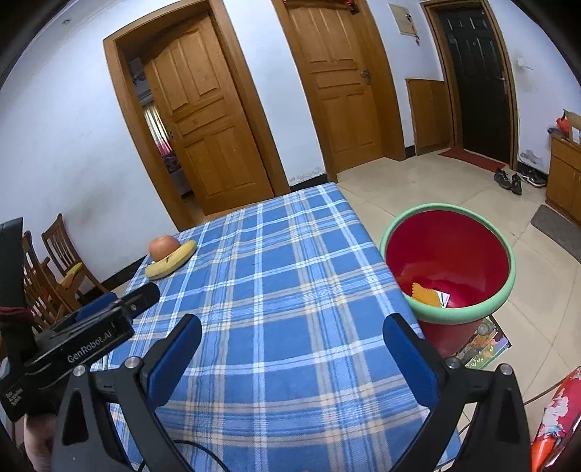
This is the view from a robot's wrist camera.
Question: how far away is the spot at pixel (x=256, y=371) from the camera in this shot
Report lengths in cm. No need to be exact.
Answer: Its depth is about 21 cm.

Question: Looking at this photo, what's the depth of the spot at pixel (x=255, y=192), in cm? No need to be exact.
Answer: 198 cm or so.

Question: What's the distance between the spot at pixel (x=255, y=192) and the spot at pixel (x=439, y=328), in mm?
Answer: My estimate is 1933 mm.

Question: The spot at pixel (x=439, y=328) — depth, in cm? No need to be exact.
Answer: About 24 cm from the camera.

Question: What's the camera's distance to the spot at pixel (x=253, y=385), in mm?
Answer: It's 201 mm away.

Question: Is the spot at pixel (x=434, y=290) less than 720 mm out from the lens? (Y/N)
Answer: Y

